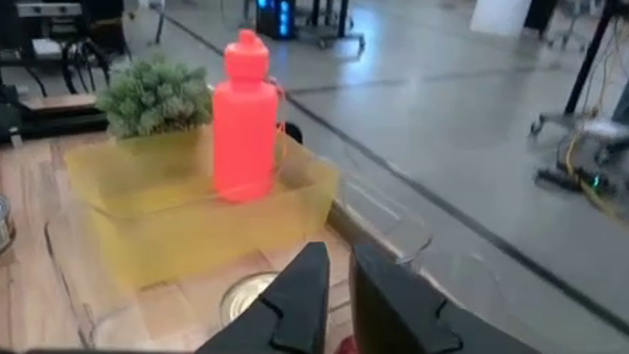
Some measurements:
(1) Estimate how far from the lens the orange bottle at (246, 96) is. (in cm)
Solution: Approx. 49.5 cm
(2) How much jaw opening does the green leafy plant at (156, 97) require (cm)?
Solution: Approx. 8.9 cm
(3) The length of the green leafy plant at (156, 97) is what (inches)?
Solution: Approx. 5.2 in
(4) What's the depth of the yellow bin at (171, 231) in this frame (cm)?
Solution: Approx. 40.4 cm
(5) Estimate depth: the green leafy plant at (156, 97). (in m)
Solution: Approx. 0.545 m
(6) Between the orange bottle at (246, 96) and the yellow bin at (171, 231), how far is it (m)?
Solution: Approx. 0.173 m
